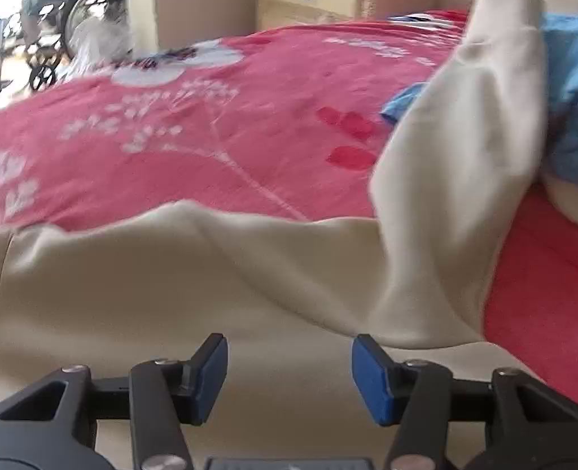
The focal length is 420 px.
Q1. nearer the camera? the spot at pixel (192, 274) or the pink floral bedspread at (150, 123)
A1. Of the pink floral bedspread at (150, 123) and the spot at pixel (192, 274), the one nearer the lens is the spot at pixel (192, 274).

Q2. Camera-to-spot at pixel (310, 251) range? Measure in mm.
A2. Seen from the camera, the spot at pixel (310, 251) lies at a depth of 239 mm.

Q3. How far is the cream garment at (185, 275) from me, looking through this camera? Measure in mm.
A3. Looking through the camera, the cream garment at (185, 275) is about 227 mm away.

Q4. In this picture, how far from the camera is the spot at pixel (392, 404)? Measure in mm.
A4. The camera sees the spot at pixel (392, 404) at a depth of 97 mm.

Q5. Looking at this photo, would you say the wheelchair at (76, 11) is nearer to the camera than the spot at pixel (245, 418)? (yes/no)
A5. no

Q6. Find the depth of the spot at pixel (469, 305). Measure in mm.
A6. In camera coordinates, the spot at pixel (469, 305) has a depth of 230 mm.

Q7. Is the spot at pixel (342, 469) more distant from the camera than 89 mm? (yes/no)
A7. no

